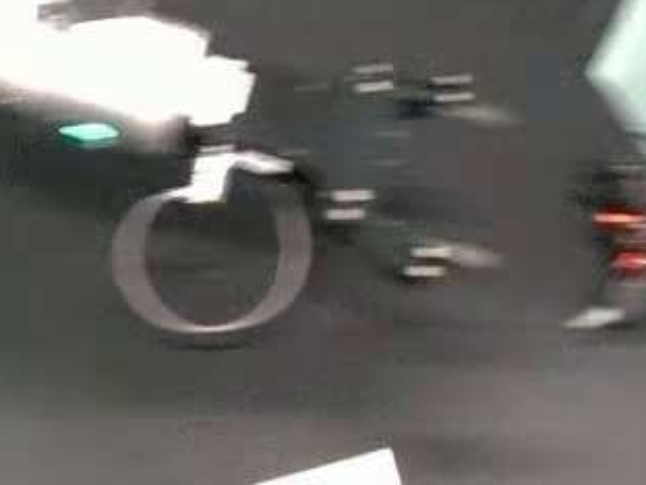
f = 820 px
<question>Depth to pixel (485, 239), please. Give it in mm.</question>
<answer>approx. 519 millimetres</answer>
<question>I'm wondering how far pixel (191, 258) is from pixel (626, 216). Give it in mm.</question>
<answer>approx. 274 millimetres</answer>
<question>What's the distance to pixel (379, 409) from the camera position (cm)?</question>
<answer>approx. 40.7 centimetres</answer>
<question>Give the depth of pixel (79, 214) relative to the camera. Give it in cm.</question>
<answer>approx. 44.6 centimetres</answer>
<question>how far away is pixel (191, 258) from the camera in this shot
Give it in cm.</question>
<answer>approx. 44.4 centimetres</answer>
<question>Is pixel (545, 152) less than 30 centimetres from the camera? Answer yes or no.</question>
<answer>no</answer>
